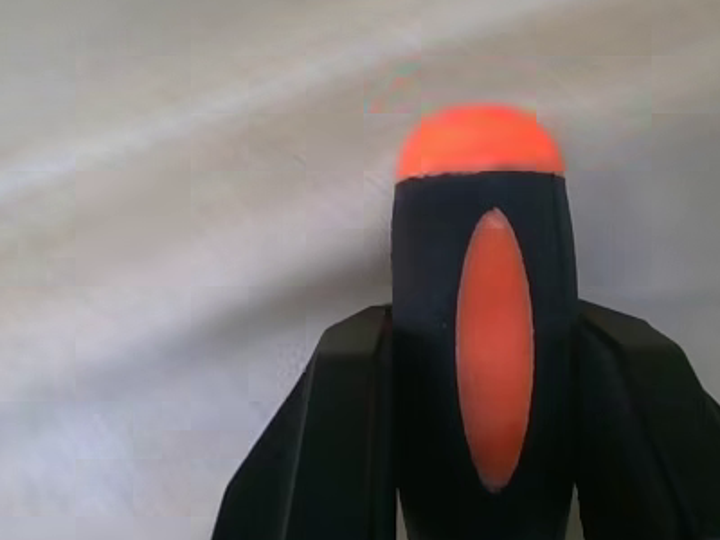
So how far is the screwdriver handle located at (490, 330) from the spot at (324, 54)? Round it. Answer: ~6 centimetres.
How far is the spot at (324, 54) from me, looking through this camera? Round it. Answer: ~12 centimetres.
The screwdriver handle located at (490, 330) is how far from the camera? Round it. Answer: ~8 centimetres.
